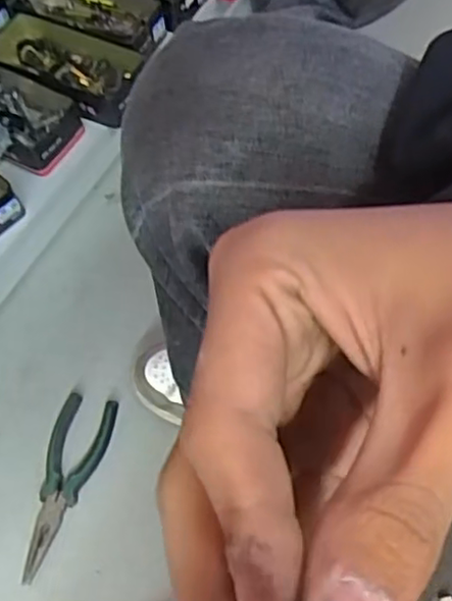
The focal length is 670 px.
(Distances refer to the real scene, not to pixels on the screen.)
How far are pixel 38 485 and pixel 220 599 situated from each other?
2.108 ft

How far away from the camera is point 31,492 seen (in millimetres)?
715

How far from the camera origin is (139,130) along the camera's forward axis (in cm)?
24.5

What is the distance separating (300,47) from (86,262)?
0.655 m

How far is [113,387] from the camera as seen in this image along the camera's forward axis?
0.762 meters

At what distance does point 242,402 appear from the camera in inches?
5.18

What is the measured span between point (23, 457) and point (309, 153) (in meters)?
0.610

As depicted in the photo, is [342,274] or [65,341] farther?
[65,341]

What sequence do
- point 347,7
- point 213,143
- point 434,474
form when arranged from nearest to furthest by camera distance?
point 434,474
point 213,143
point 347,7

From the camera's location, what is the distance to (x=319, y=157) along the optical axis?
8.67 inches

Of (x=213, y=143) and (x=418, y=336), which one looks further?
(x=213, y=143)

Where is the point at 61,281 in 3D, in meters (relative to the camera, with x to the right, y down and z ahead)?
(-0.201, -0.023, 0.837)

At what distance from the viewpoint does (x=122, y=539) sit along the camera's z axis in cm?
68.3

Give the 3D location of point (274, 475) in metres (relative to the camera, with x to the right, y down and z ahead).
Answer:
(0.009, 0.033, 0.124)

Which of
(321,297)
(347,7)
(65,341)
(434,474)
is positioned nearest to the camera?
(434,474)

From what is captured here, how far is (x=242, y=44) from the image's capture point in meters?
0.232

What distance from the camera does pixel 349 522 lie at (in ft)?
0.378

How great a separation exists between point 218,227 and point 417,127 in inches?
2.88

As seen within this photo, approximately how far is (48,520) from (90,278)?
28.9cm

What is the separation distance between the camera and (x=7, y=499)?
0.714 metres

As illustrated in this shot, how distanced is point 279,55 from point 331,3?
0.836 metres

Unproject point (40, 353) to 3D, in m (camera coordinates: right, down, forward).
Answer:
(-0.210, 0.061, 0.771)
